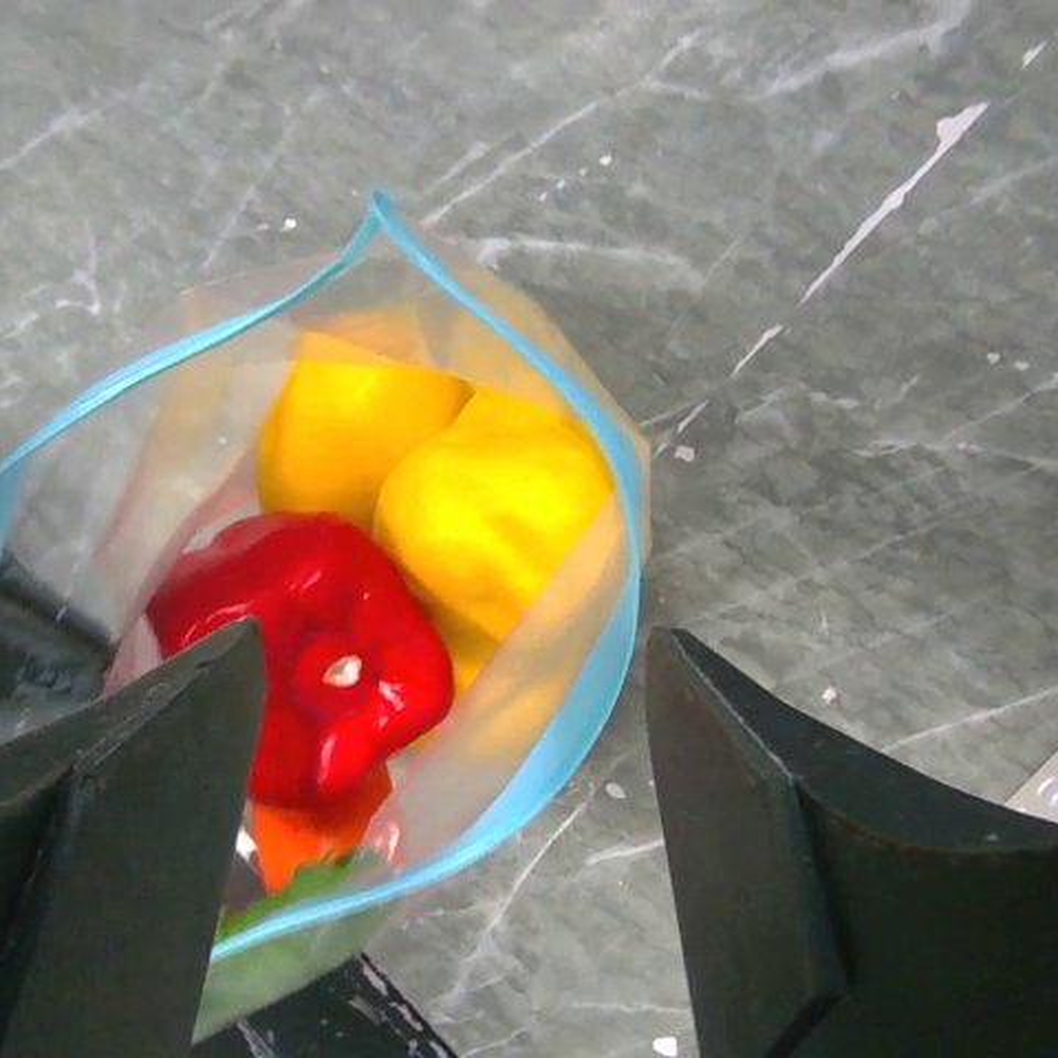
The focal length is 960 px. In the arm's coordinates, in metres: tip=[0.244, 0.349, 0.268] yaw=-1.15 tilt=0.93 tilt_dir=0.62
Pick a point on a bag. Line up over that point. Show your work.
Bag: pixel (115, 490)
Spot straight below the gripper: (638, 591)
Offset right in the picture ≈ -0.079 m
Offset up in the picture ≈ 0.027 m
Picture right, in the arm's axes = (cos(yaw), sin(yaw)) = (cos(-1.15), sin(-1.15)) = (0.408, -0.913)
Picture up, in the arm's axes = (-sin(yaw), cos(yaw)) = (0.913, 0.408)
Move = offset right × picture right + offset up × picture up = -0.079 × (0.408, -0.913) + 0.027 × (0.913, 0.408) = (-0.008, 0.083) m
New position = tip + move = (0.244, 0.349) + (-0.008, 0.083) = (0.236, 0.432) m
Distance to move = √((-0.008)² + 0.083²) = 0.083 m
Lined up already (within 0.02 m)? 0.083 ≥ 0.02, so no
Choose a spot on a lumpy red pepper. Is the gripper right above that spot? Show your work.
Lumpy red pepper: pixel (292, 571)
Spot straight below the gripper: (638, 591)
Offset right in the picture ≈ -0.069 m
Offset up in the picture ≈ 0.010 m
Picture right, in the arm's axes = (cos(yaw), sin(yaw)) = (cos(-1.15), sin(-1.15)) = (0.408, -0.913)
Picture up, in the arm's axes = (-sin(yaw), cos(yaw)) = (0.913, 0.408)
Move = offset right × picture right + offset up × picture up = -0.069 × (0.408, -0.913) + 0.010 × (0.913, 0.408) = (-0.019, 0.067) m
New position = tip + move = (0.244, 0.349) + (-0.019, 0.067) = (0.225, 0.416) m
Distance to move = √((-0.019)² + 0.067²) = 0.070 m
Lined up (within 0.02 m)? 0.070 ≥ 0.02, so no
